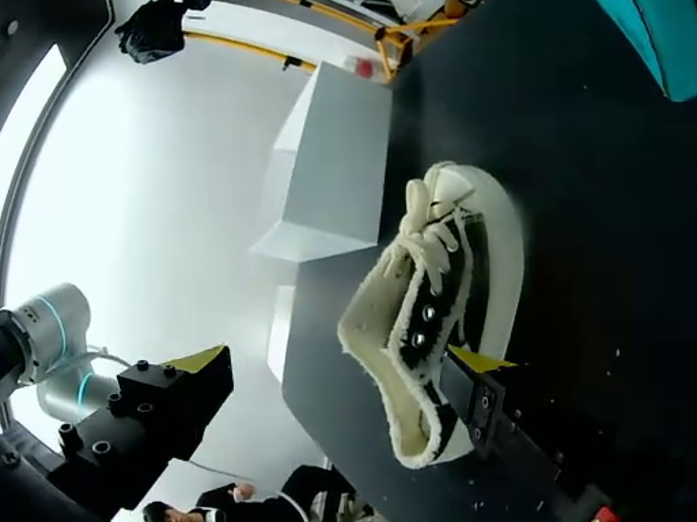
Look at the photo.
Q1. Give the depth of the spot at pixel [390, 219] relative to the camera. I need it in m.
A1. 0.390 m from the camera.

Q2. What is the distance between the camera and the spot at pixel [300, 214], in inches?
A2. It's about 14.2 in away.

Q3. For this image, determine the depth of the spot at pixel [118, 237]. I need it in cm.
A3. 113.7 cm.

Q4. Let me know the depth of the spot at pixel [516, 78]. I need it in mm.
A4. I'd say 206 mm.

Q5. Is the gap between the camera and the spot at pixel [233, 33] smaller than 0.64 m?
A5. No.

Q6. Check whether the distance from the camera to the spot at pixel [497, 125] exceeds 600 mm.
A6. No.

